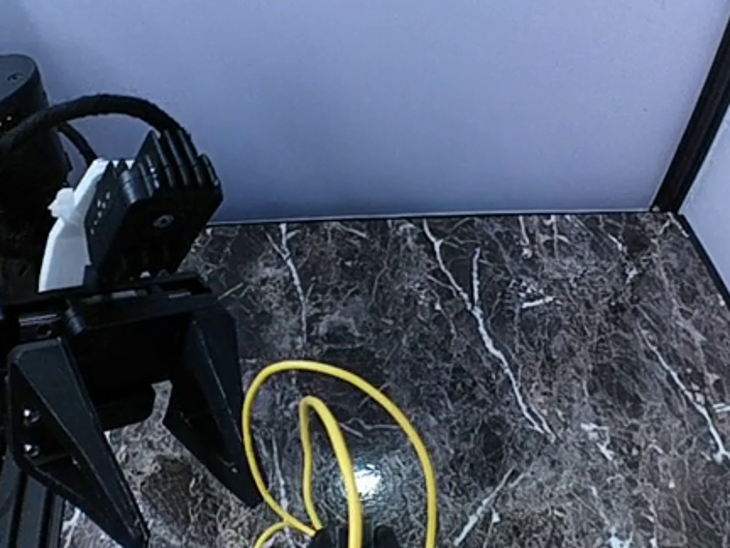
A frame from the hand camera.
The spot at pixel (364, 2) — depth (cm)? Answer in JSON.
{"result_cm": 51.4}
The spot at pixel (362, 26) — depth (cm)? Answer in JSON.
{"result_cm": 53.3}
The spot at pixel (277, 38) — depth (cm)? Answer in JSON.
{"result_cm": 53.1}
